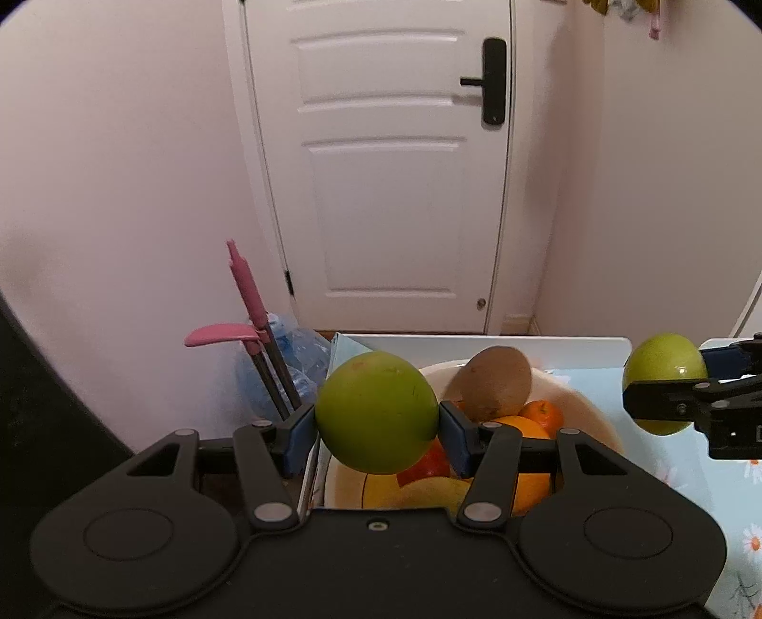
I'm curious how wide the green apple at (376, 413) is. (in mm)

47 millimeters

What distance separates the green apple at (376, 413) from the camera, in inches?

5.0 inches

